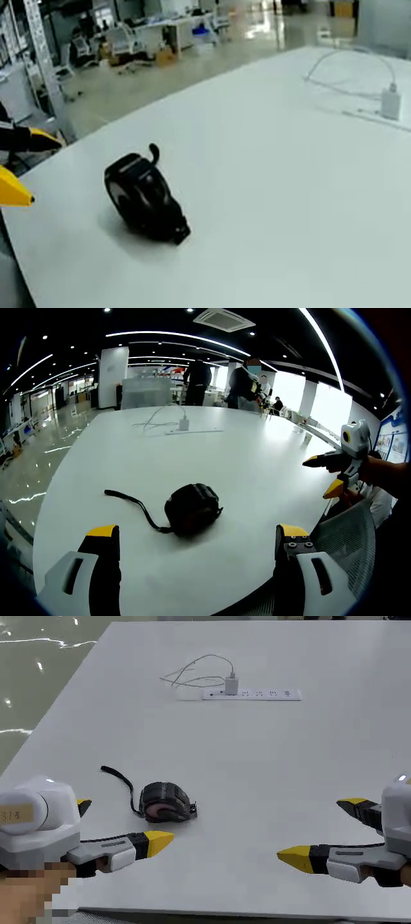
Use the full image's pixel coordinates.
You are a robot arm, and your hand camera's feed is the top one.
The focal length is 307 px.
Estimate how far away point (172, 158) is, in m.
0.477
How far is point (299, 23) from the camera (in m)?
4.988
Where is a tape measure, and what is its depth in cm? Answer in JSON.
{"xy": [142, 199], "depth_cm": 29.6}
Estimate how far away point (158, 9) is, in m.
5.155
